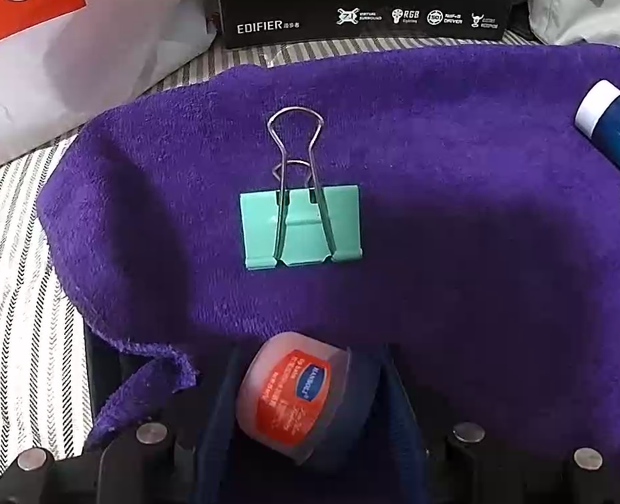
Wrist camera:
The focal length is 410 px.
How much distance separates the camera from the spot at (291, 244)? In camera coordinates, the spot at (291, 244) has a depth of 14.1 centimeters.
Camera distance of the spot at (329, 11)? The estimated depth of the spot at (329, 11) from the camera is 22.9 centimeters.
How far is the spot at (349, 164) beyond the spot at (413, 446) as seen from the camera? The spot at (349, 164) sits deeper in the scene than the spot at (413, 446), by 10.0 centimeters.
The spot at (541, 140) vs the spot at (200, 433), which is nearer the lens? For the spot at (541, 140) versus the spot at (200, 433), closer to the camera is the spot at (200, 433).
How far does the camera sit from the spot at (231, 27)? The z-distance from the camera to the spot at (231, 27) is 22.6 centimeters.
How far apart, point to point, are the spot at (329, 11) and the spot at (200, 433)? The straight-line distance between the spot at (329, 11) and the spot at (200, 433) is 24.7 centimeters.
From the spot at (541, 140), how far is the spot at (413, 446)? The real-world distance between the spot at (541, 140) and the spot at (413, 446) is approximately 18.3 centimeters.
